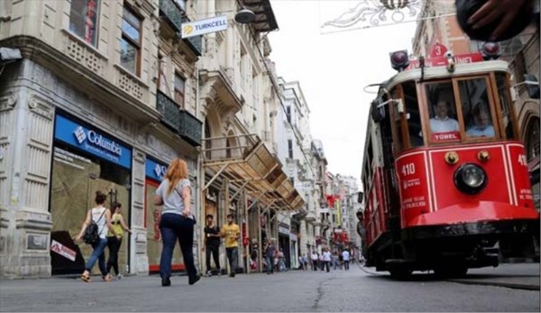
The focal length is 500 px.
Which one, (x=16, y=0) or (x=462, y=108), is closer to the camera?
(x=462, y=108)

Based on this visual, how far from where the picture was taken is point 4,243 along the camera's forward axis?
29.6 feet

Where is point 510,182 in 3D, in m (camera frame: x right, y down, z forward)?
(3.32, 0.36, 6.97)

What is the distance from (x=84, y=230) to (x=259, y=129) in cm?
2327

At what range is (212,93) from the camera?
20.5m

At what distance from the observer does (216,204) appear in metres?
22.4

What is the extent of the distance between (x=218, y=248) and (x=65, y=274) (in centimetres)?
425

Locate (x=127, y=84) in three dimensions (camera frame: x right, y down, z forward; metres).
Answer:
(-3.96, -1.98, 13.92)

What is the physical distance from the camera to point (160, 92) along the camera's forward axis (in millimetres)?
16078

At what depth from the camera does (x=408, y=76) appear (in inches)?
303

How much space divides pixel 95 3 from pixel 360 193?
9.70m

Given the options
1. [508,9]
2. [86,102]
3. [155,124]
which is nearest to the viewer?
[508,9]

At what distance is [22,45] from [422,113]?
7.61 meters

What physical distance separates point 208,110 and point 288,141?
26.2 meters

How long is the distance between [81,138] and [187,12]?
9891mm

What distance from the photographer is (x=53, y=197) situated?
10578 millimetres

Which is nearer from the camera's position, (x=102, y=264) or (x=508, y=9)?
(x=508, y=9)

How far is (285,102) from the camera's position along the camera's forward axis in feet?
167

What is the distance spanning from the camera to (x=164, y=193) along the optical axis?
6938 mm

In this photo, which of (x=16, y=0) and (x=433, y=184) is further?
(x=16, y=0)

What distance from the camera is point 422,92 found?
301 inches

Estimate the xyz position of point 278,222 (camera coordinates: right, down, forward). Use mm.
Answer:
(587, 5005, 38000)

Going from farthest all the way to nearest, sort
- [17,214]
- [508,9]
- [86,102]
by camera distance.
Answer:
[86,102] > [17,214] > [508,9]
